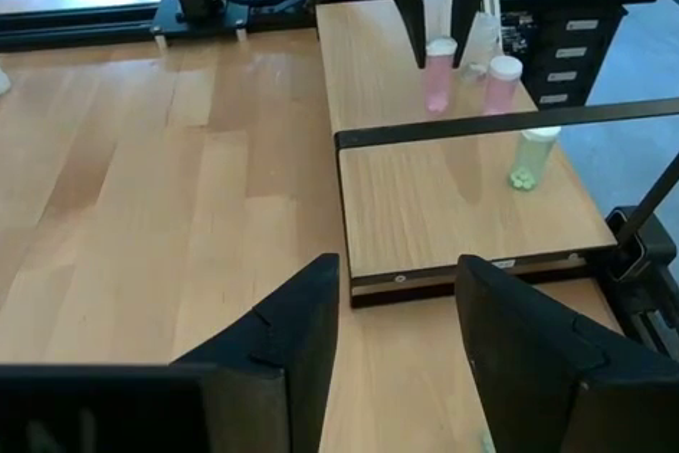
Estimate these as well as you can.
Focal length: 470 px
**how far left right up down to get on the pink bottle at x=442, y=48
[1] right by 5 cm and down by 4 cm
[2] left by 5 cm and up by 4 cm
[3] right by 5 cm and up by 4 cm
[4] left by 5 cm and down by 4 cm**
3

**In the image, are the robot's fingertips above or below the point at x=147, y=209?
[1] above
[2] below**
2

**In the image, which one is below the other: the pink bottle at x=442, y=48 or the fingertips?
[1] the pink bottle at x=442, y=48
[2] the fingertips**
2

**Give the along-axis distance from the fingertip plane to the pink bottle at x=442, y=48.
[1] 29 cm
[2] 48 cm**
1

